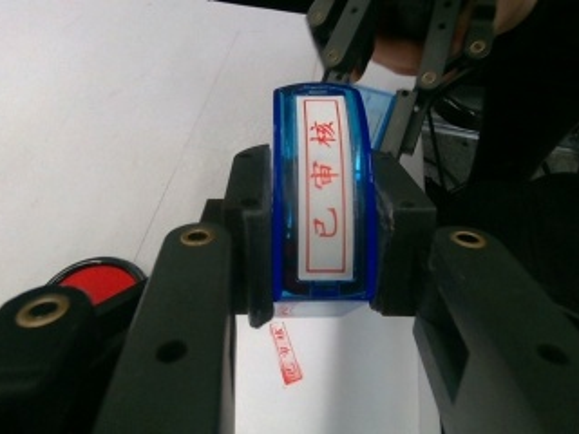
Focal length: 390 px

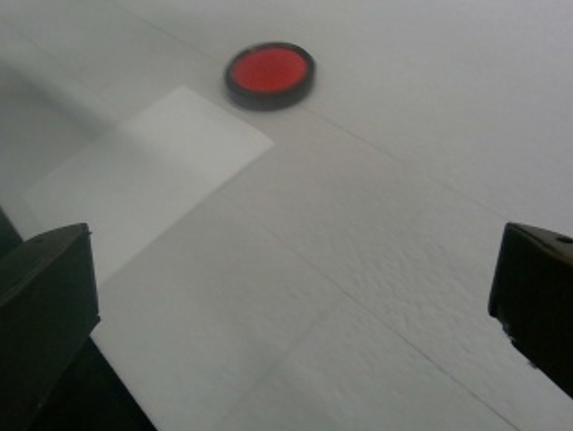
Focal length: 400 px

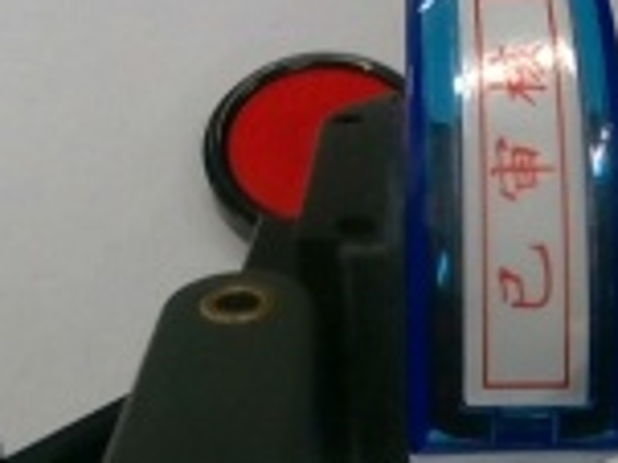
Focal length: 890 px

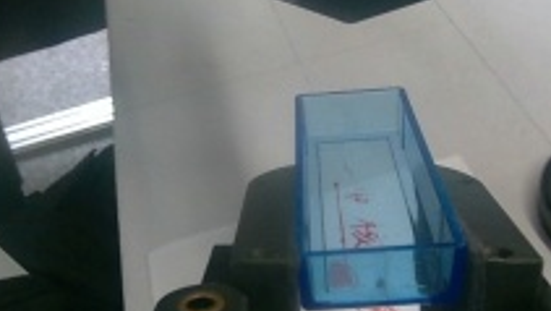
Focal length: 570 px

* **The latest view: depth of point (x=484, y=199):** 0.089 m
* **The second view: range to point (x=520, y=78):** 0.292 m
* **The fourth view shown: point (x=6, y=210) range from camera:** 0.499 m
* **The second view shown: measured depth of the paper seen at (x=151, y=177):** 0.262 m
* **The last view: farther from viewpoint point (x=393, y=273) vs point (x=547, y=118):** Point (x=547, y=118)
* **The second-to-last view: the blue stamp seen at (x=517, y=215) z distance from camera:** 0.094 m
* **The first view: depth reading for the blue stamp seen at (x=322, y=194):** 0.093 m
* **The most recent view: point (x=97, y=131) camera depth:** 1.264 m
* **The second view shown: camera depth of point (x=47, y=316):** 0.062 m
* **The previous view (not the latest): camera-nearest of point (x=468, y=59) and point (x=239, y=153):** Point (x=468, y=59)
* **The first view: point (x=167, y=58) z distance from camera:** 0.393 m
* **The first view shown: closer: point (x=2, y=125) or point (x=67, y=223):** Point (x=67, y=223)
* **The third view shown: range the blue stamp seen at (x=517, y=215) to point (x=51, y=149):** 0.203 m
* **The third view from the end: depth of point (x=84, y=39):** 0.368 m
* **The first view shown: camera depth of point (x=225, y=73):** 0.386 m
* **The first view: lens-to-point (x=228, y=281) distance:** 0.065 m
